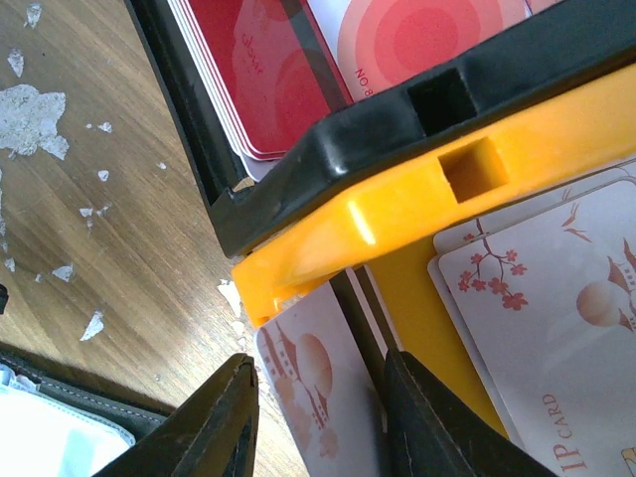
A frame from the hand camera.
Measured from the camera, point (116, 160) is 146 millimetres away.
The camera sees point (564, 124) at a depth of 47 millimetres.
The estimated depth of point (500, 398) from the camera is 114 millimetres.
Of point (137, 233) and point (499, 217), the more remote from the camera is point (137, 233).
